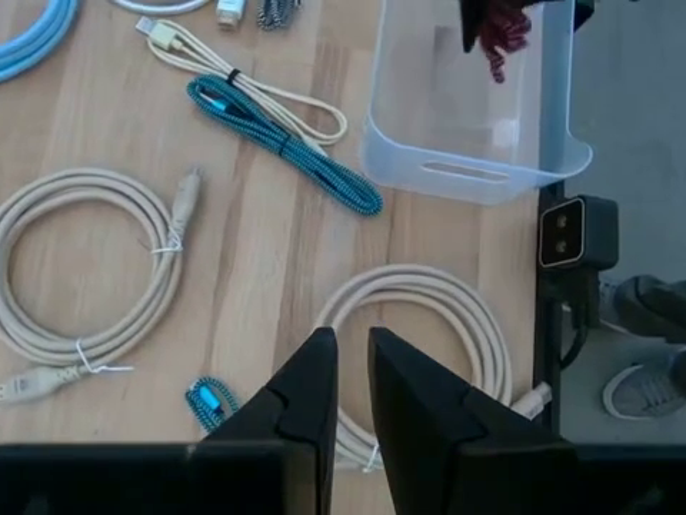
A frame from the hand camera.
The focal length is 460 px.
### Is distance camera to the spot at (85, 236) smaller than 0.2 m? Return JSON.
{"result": false}

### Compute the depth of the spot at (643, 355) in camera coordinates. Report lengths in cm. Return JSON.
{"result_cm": 123.9}

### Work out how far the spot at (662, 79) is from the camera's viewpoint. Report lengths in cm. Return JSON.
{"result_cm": 143.1}

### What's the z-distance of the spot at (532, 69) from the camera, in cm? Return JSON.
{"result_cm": 39.0}

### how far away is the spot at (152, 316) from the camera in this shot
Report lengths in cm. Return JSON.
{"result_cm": 29.6}

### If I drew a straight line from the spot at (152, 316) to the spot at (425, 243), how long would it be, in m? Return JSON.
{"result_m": 0.199}

